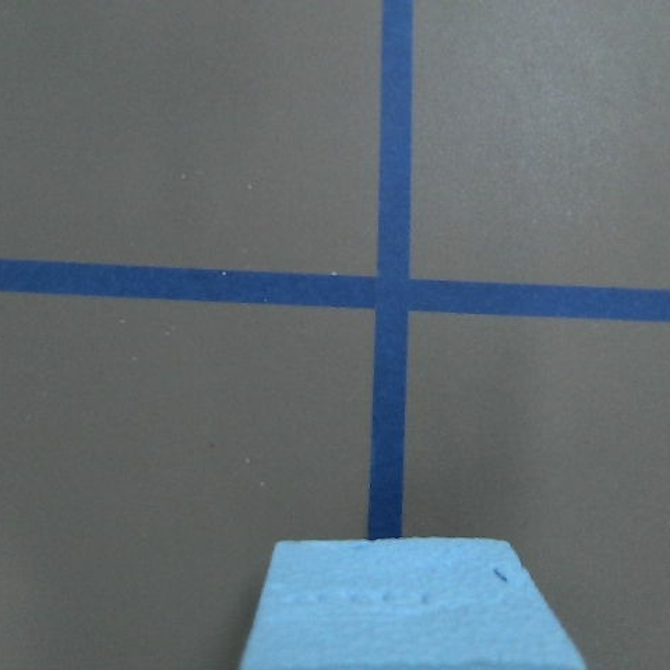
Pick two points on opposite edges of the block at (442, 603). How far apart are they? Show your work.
Physical size ~ 5.7 cm
Edges: (260, 603), (546, 603)
Size in pixels = 546 - 260 = 286 px
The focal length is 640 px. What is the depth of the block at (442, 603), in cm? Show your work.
Distance from the camera = focal length * physical size / size in pixels = 640 * 5.7 / 286 = 12.8 cm
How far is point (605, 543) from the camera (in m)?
0.186
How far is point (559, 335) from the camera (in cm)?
19.4
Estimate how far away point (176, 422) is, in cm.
19.1
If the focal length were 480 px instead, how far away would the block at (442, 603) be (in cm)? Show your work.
Distance from the camera = focal length * physical size / size in pixels = 480 * 5.7 / 286 = 9.6 cm
